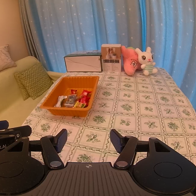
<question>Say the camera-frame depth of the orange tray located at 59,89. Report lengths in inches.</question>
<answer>I'd say 22.2 inches.</answer>
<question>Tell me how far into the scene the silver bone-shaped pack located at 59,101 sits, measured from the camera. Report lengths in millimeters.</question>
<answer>I'd estimate 509 millimeters.</answer>
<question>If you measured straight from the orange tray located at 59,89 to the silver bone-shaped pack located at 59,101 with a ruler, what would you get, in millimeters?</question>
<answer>Around 87 millimeters.</answer>
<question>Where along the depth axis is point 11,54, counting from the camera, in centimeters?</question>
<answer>Somewhere near 116.9 centimeters.</answer>
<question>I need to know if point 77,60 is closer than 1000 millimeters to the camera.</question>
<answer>Yes</answer>
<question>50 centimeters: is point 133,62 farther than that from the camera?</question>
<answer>Yes</answer>
